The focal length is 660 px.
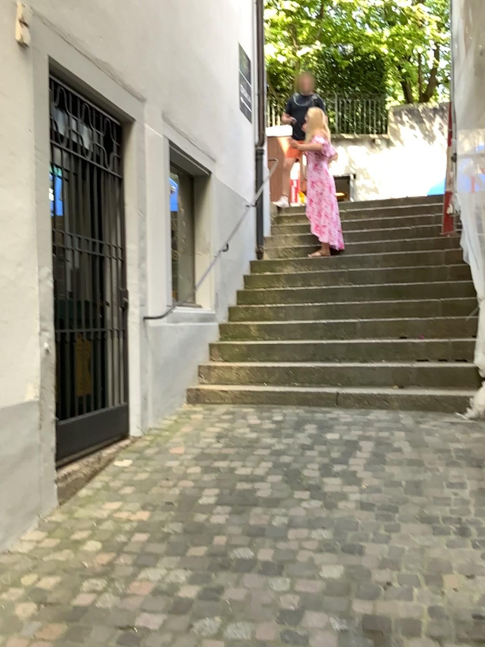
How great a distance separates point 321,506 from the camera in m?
3.18

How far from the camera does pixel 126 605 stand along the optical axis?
96.6 inches

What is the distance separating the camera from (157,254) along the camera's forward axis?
4.83m

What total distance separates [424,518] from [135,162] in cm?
292

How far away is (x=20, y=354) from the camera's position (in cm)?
308

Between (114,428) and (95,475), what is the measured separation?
18.0 inches

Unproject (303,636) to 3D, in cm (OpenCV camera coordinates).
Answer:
(20, 104, 218)

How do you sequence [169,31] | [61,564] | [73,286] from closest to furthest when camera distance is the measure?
[61,564] < [73,286] < [169,31]

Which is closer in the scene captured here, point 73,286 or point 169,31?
point 73,286

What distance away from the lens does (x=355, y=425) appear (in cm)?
438

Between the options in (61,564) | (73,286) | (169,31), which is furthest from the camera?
(169,31)

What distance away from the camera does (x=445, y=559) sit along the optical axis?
8.53 ft

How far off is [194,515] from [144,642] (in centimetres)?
98

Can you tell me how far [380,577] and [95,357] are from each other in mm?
2221

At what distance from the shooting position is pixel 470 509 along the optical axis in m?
3.01

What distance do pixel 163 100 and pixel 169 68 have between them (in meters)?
0.30

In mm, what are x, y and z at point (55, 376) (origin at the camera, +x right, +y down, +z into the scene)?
(-1006, 282, 3580)

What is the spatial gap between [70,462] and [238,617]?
1692 millimetres

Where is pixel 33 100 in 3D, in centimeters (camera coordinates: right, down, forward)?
(-100, -107, 320)

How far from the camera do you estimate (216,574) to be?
2617mm

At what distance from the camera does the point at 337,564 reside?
8.60ft
